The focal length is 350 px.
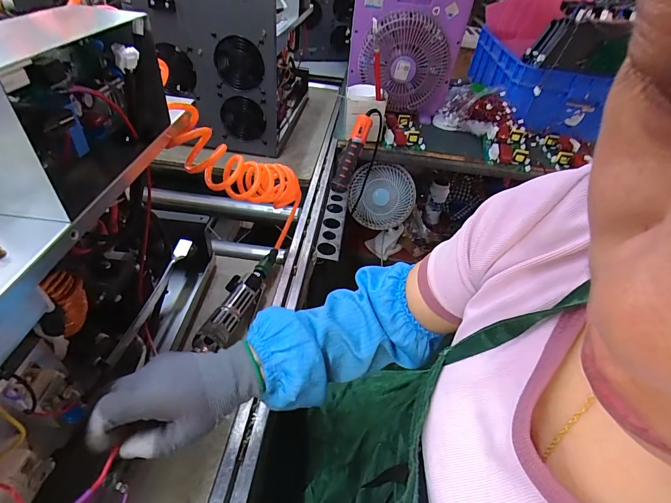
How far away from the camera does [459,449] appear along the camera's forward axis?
9.70 inches

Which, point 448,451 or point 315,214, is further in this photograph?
point 315,214

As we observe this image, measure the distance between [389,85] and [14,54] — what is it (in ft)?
2.985

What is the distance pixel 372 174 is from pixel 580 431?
0.934m

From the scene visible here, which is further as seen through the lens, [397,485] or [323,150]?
[323,150]

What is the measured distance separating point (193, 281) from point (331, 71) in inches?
45.48

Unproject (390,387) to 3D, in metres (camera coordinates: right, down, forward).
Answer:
(0.089, 0.218, 0.561)

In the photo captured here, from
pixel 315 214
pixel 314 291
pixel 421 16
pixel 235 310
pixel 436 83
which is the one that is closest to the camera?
pixel 235 310

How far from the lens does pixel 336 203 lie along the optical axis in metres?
0.861

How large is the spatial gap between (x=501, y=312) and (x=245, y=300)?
38.7 cm

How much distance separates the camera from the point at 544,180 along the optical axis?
266mm

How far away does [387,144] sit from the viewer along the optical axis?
959mm

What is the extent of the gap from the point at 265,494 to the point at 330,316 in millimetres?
489

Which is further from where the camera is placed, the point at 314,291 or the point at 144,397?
the point at 314,291

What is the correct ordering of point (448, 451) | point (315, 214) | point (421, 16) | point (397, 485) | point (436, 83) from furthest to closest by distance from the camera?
point (436, 83)
point (421, 16)
point (315, 214)
point (397, 485)
point (448, 451)

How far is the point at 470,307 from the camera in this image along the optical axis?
279 millimetres

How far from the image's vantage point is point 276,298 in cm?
59.5

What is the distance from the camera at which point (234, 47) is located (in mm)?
741

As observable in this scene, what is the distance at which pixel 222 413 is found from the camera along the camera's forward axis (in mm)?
316

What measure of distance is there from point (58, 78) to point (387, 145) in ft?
2.564

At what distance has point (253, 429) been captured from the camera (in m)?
0.440

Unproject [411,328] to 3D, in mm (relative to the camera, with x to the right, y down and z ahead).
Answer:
(80, 81, 371)

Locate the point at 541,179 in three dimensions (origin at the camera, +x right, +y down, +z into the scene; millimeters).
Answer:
(158, -56, 270)
